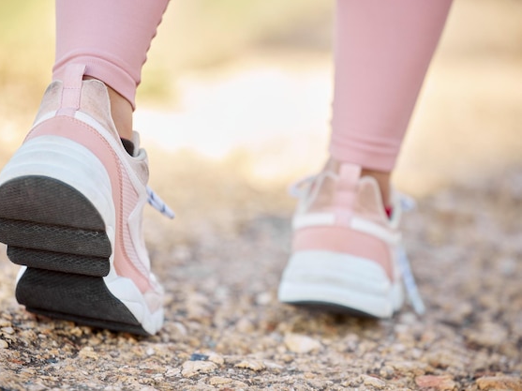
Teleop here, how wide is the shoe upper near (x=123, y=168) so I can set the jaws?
My estimate is 80 millimetres.
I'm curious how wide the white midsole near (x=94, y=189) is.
Approximately 81 millimetres.
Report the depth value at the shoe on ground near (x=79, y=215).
It's 611 millimetres away.
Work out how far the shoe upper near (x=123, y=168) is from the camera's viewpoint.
Close to 656 millimetres.
